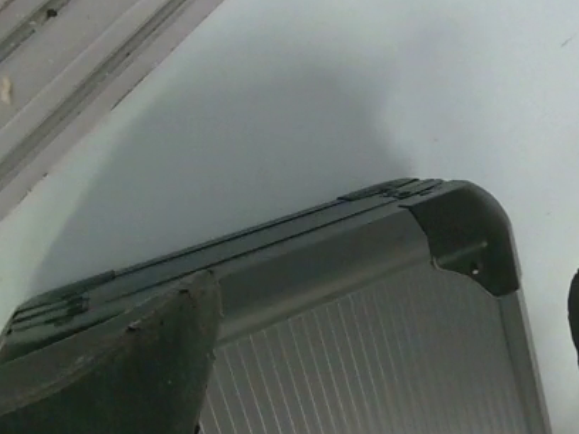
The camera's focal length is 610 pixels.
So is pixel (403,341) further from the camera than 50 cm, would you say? No
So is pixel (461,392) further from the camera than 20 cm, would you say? Yes
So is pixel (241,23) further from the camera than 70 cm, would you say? No
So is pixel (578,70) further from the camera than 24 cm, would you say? Yes
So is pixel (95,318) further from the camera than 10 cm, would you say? Yes
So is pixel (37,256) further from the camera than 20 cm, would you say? Yes
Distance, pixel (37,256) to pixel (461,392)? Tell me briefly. The distance separating pixel (37,256) and pixel (461,392) is roughly 19.6 cm.
